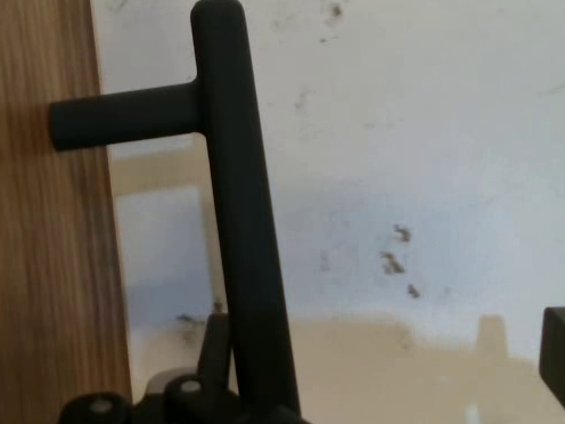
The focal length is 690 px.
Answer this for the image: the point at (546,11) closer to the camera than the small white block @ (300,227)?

small white block not visible

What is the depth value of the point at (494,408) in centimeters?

23.3

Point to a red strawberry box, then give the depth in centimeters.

red strawberry box not visible

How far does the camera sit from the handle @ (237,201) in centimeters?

17.1

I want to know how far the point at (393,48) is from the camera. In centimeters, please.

25.0

